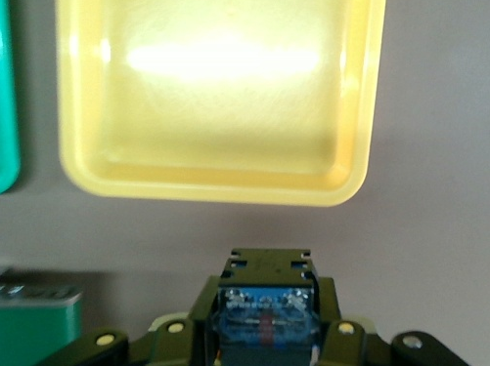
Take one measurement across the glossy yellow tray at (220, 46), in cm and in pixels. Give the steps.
Real span ≈ 26.6 cm
Opposite edges: (60, 65), (378, 65)
Apparent span = 378 − 60 = 318 px
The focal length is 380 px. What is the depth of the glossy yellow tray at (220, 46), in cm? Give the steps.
Depth = focal length × real span ÷ apparent span = 380 × 26.6 ÷ 318 = 31.8 cm
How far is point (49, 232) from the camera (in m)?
0.351
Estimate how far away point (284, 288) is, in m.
0.126
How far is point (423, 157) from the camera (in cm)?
38.5
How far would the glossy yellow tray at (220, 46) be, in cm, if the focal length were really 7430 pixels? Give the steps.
Depth = focal length × real span ÷ apparent span = 7430 × 26.6 ÷ 318 = 621.5 cm
